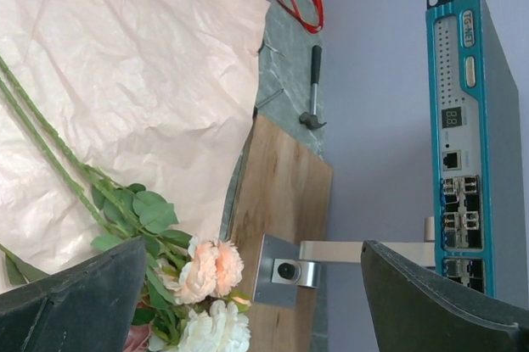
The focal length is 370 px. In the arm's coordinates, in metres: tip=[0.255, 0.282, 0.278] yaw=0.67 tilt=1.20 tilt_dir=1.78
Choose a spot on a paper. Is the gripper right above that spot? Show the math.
Paper: pixel (135, 69)
Going straight down, the gripper lands at: (34, 246)
Offset right in the picture ~ 0.086 m
Offset up in the picture ~ 0.196 m
Picture right, in the arm's axes = (cos(yaw), sin(yaw)) = (cos(0.67), sin(0.67)) = (0.784, 0.621)
Picture up, in the arm's axes = (-sin(yaw), cos(yaw)) = (-0.621, 0.784)
Move = offset right * picture right + offset up * picture up = 0.086 * (0.784, 0.621) + 0.196 * (-0.621, 0.784) = (-0.054, 0.207) m
Goal = tip + move = (0.255, 0.282) + (-0.054, 0.207) = (0.201, 0.489) m
Length of the move = sqrt((-0.054)**2 + 0.207**2) = 0.214 m
Lined up (within 0.02 m)? 0.214 >= 0.02, so no
